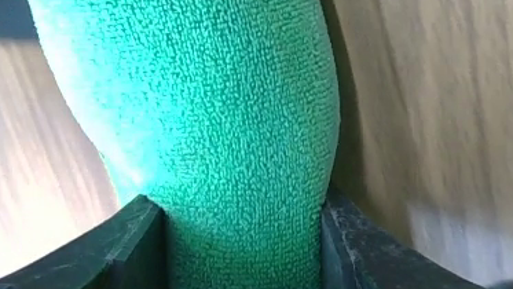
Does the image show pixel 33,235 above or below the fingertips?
Below.
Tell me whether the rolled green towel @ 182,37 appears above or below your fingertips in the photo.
Above.
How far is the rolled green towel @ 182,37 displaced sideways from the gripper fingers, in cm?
1.2 cm left.
